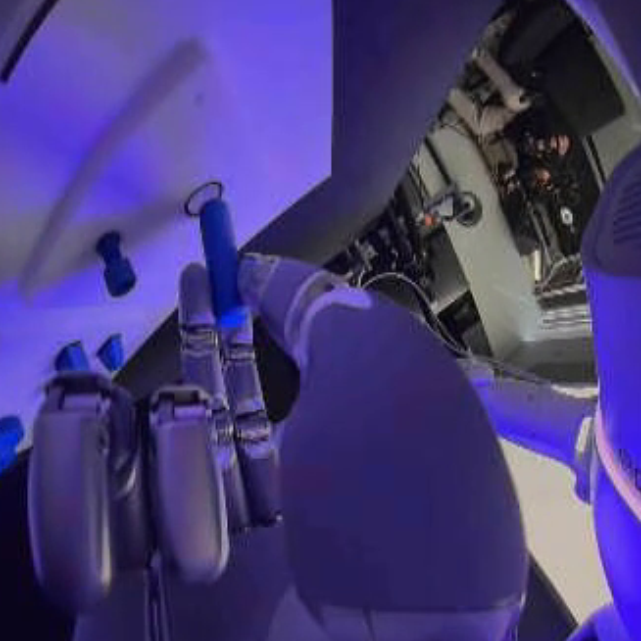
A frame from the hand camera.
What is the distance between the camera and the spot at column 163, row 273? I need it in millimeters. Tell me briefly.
Its depth is about 157 mm.
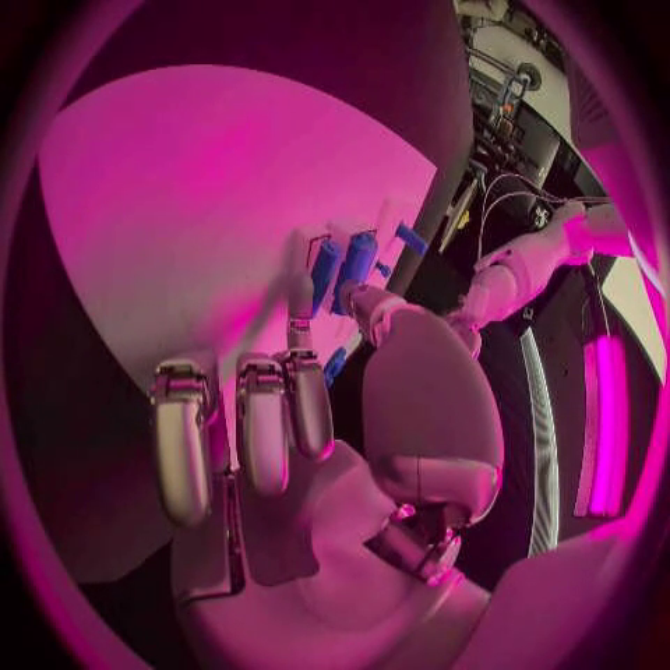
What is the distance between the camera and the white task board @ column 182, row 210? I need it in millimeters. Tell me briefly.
Its depth is about 55 mm.
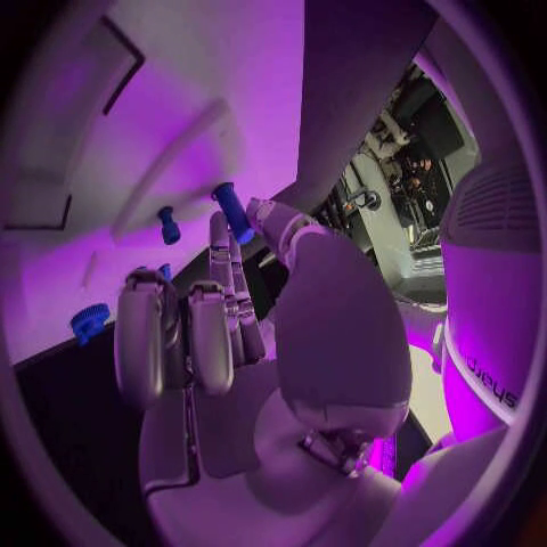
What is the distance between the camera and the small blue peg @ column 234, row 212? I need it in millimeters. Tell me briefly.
Its depth is about 115 mm.
